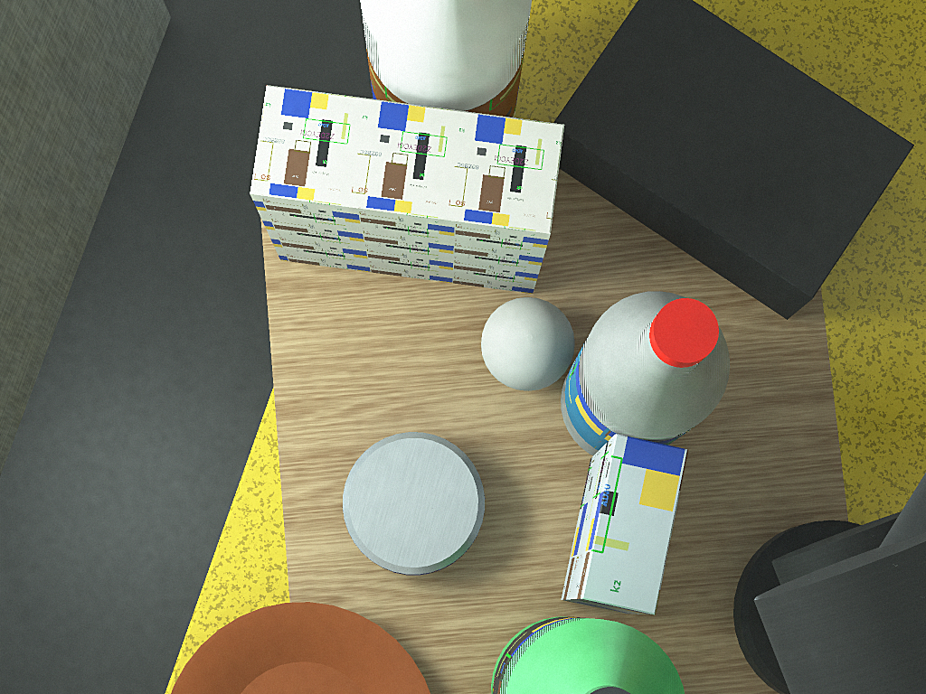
[request] From the camera, how far is point column 498, row 673? (in inches)
[reply] 40.7 in
[request] Measure the straight-line distance from the box at column 625, row 526 to the ball at column 527, row 343. (in inches)
[reply] 6.4 in
[request] Depth estimate for the can at column 413, row 503, please. (in inches)
[reply] 43.2 in
[request] So is the box at column 625, row 526 further from the camera than 70 in, would you say? (yes/no)
[reply] no
[request] What's the z-distance of the bottle at column 646, row 371 from the camera? (in inches)
[reply] 35.7 in
[request] how about point column 775, row 4, is it farther than 22 in from the camera
(yes/no)
[reply] yes
[request] Estimate the real-world distance between point column 651, row 111 and the bottle at column 646, row 371. (in inches)
[reply] 9.2 in
